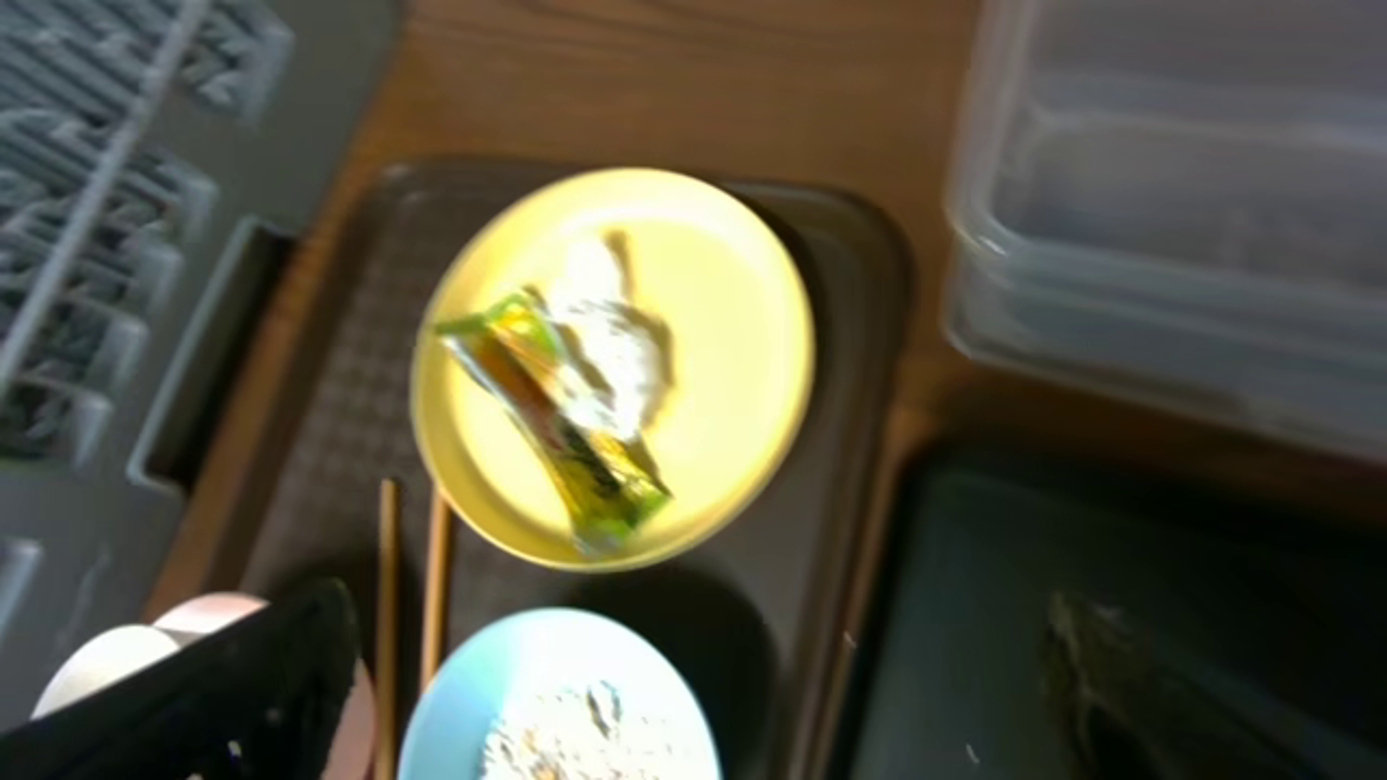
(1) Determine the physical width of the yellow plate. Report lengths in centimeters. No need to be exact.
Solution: 18
